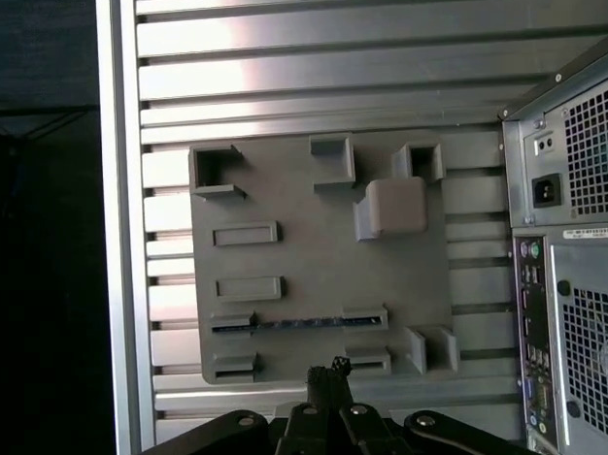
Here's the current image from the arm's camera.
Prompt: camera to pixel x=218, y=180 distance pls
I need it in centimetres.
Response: 33.8 centimetres, roughly.

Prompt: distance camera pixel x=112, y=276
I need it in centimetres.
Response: 34.3 centimetres.

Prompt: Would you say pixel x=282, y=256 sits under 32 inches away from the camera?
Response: Yes.

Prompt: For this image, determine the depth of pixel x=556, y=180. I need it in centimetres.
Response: Close to 28.1 centimetres.

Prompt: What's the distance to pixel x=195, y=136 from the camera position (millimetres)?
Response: The depth is 346 millimetres.

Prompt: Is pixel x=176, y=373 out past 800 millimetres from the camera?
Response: No.

